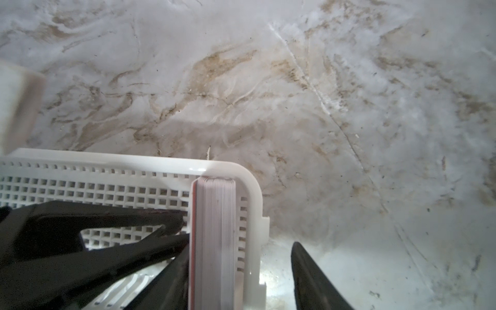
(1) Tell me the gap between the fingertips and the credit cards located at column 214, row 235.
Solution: About 25 mm.
